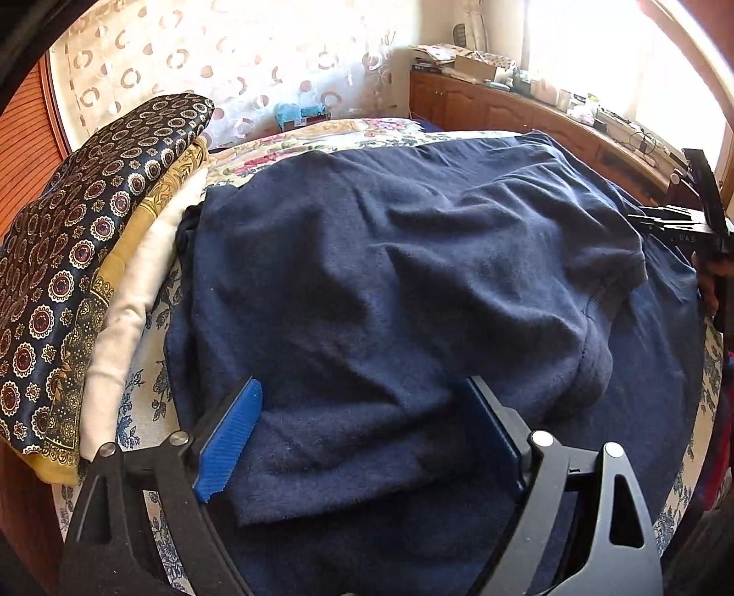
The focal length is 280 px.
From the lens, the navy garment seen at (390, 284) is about 12.7 cm away.
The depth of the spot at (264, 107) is 136.9 cm.
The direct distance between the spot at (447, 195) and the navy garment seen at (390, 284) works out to 9.7 cm.
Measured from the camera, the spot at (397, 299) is 12.3 cm away.
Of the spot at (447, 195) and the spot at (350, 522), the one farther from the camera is the spot at (447, 195).
